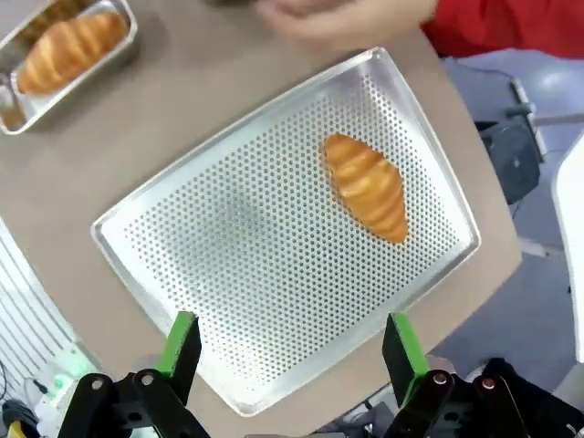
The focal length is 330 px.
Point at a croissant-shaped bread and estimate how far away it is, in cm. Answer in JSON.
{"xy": [368, 182], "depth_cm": 33.8}
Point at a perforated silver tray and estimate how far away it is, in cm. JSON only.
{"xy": [240, 237], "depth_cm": 36.3}
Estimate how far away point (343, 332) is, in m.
0.402
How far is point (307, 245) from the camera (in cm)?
38.0
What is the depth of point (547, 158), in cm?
153.7
